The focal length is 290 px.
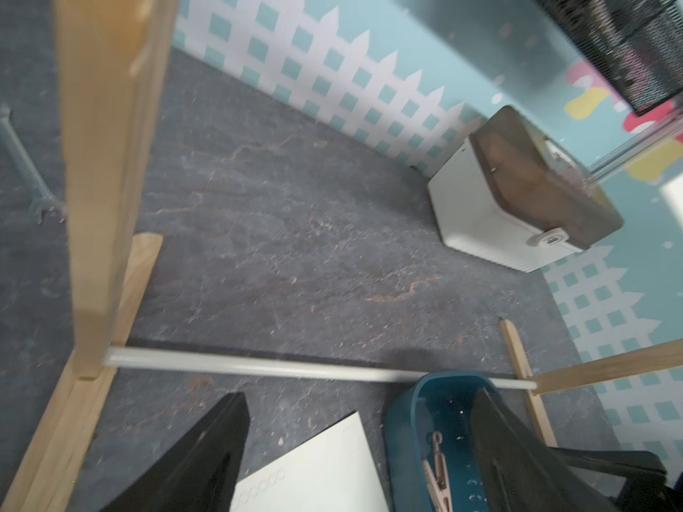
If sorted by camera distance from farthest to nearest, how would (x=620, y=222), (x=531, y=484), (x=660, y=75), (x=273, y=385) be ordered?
(x=620, y=222) > (x=660, y=75) > (x=273, y=385) > (x=531, y=484)

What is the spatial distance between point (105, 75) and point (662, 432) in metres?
0.924

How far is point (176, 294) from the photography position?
0.927 ft

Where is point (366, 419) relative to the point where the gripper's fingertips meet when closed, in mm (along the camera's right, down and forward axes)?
(23, 120, 222)

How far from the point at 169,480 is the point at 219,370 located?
207mm

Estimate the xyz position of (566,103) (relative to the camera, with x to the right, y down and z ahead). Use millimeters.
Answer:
(487, -310, 581)

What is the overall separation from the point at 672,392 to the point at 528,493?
0.814 metres

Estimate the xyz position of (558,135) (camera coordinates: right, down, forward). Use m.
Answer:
(0.517, -0.270, 0.644)

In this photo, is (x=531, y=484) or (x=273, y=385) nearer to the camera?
(x=531, y=484)

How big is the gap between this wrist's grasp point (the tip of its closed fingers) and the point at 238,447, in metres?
0.039

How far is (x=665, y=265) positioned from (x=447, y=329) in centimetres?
55.8

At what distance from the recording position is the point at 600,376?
0.399 metres

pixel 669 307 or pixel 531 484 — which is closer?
pixel 531 484

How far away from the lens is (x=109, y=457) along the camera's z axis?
8.35 inches

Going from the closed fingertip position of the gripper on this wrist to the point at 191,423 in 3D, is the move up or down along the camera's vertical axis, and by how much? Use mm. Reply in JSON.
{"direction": "down", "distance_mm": 80}

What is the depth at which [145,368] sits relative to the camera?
0.245m

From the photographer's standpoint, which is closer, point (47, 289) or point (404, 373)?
point (47, 289)

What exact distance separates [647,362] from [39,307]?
0.648 m

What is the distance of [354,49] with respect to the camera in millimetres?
489

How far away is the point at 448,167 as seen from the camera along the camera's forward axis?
1.899 feet

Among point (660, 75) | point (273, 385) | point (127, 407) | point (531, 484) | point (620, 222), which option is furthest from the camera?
point (620, 222)

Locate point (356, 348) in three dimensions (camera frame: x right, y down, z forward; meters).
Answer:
(0.020, 0.106, 0.355)

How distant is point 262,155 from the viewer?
1.402 feet

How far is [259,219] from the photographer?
37.1 centimetres

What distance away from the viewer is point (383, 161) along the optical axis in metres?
0.598

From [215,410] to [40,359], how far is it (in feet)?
0.727

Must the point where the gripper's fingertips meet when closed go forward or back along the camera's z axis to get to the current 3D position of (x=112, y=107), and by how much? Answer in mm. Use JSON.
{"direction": "back", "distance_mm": 35}
